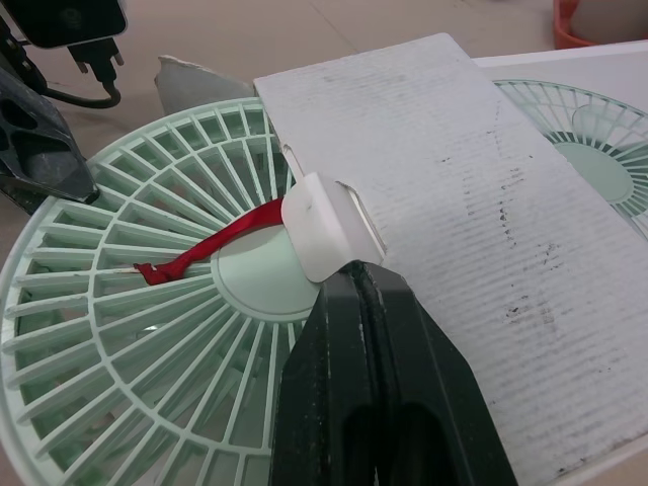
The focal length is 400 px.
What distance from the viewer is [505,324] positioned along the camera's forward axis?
0.310ft

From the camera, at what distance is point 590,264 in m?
0.106

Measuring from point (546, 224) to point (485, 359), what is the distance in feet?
0.158

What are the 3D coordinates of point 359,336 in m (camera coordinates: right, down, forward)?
(0.006, 0.015, 0.066)

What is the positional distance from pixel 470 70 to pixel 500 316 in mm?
109

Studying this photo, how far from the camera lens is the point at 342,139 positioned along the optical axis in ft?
0.428

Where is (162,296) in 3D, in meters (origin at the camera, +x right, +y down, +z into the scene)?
(-0.043, 0.014, 0.107)

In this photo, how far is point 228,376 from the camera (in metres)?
0.098

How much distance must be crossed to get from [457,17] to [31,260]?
0.420 m

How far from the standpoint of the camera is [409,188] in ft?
0.387

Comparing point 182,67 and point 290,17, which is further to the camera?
point 290,17

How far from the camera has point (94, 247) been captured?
11.6 cm

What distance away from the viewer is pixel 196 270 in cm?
11.2

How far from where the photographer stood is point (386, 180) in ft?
0.390

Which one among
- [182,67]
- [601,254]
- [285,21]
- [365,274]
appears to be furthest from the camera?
[285,21]

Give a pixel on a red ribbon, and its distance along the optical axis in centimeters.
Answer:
[217,244], 11.4 centimeters

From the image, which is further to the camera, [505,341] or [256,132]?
[256,132]
